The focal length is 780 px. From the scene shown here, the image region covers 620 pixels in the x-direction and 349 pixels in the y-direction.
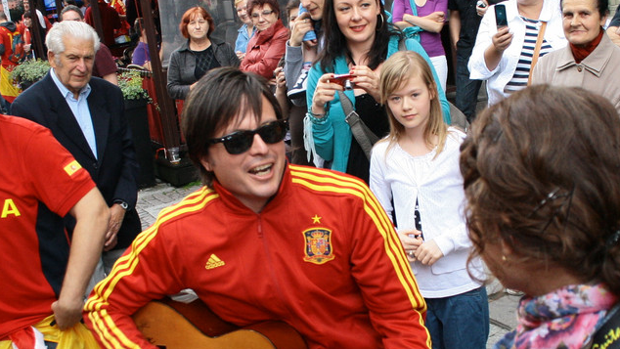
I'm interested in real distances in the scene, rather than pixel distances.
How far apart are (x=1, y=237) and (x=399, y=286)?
1562 millimetres

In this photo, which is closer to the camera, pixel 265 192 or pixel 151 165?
pixel 265 192

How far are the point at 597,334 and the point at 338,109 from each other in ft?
8.87

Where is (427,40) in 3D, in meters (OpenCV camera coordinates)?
(0.96, -1.09, 6.31)

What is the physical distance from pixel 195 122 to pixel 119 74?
9338 millimetres

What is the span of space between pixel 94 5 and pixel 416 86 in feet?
34.8

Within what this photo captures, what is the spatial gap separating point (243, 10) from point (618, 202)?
6.33m

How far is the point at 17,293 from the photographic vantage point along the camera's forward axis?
297 centimetres

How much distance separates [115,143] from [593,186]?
376 cm

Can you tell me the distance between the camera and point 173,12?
8.92m

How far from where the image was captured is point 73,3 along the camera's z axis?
15377mm

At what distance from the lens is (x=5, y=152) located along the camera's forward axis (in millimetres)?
2955

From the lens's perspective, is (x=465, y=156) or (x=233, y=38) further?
(x=233, y=38)

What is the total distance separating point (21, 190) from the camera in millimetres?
2937

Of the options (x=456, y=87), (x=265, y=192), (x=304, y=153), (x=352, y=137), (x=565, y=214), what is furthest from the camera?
(x=456, y=87)

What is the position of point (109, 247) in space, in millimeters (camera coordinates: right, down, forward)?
(-1181, 432, 4606)

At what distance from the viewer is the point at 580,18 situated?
12.3ft

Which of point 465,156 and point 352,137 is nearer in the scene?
point 465,156

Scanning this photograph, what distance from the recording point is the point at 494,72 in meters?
4.84

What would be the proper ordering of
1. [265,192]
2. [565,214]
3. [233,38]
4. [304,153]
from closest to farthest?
[565,214] < [265,192] < [304,153] < [233,38]

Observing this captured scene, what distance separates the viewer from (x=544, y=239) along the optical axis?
131 cm

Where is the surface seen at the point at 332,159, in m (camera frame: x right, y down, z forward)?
(0.12, -0.08, 4.03)

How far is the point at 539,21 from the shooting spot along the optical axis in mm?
4799
